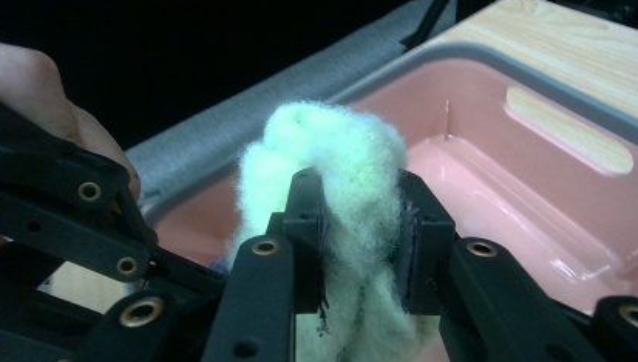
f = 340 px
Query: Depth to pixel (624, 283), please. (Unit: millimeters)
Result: Approx. 200 mm
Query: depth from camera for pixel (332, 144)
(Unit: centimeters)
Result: Approx. 8.7 cm
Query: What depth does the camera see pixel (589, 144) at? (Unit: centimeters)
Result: Approx. 21.2 cm
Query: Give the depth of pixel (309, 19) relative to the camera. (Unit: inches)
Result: Approx. 49.5 in
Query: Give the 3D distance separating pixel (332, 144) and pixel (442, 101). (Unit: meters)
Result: Approx. 0.209 m
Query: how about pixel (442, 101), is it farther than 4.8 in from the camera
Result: Yes
